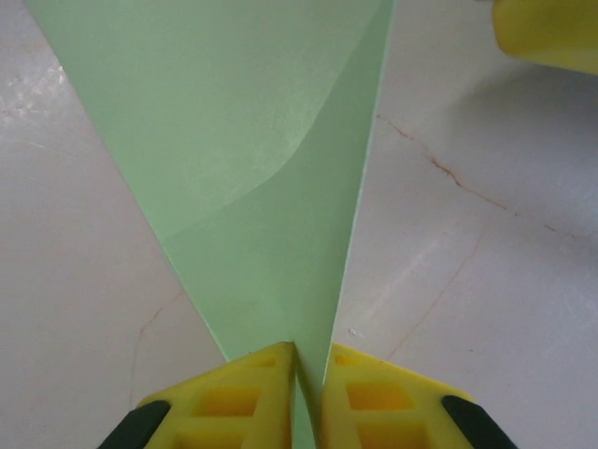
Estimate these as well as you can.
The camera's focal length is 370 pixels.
tool-frame move to the folded paper at pixel (252, 140) (cm):
left: 2, up: 5 and forward: 4
